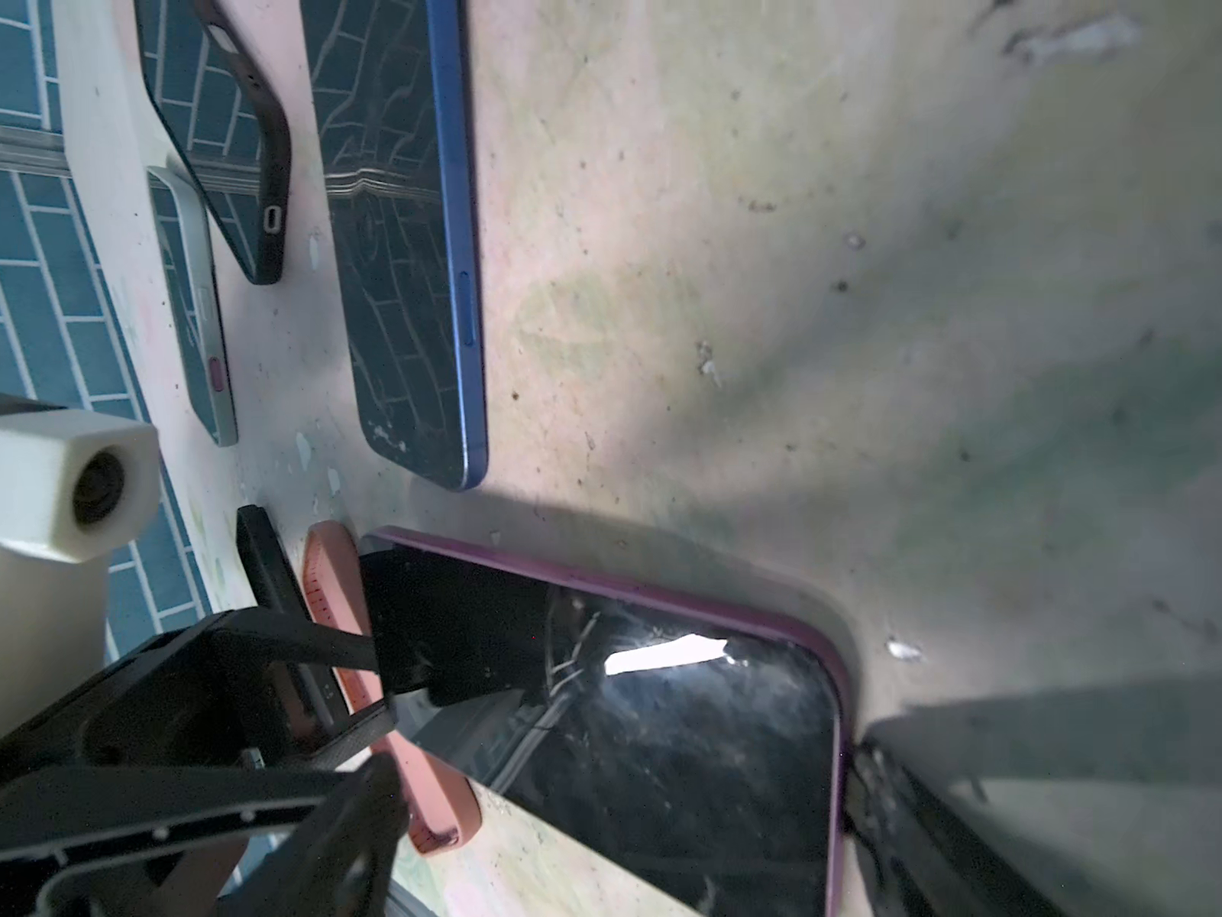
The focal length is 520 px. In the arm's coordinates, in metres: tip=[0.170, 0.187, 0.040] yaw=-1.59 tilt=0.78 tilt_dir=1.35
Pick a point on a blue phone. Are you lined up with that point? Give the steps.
Blue phone: at (387, 55)
Spot straight below the gripper: (685, 706)
Error right in the image ≈ -0.100 m
Error up in the image ≈ 0.131 m
Image right, in the arm's axes = (cos(yaw), sin(yaw)) = (cos(-1.59), sin(-1.59)) = (-0.019, -1.000)
Image up, in the arm's axes = (-sin(yaw), cos(yaw)) = (1.000, -0.019)
Move = error right × image right + error up × image up = -0.100 × (-0.019, -1.000) + 0.131 × (1.000, -0.019) = (0.133, 0.098) m
New position = tip + move = (0.170, 0.187) + (0.133, 0.098) = (0.303, 0.285) m
Length of the move = √(0.133² + 0.098²) = 0.165 m
Lined up (within 0.02 m)? 0.165 ≥ 0.02, so no
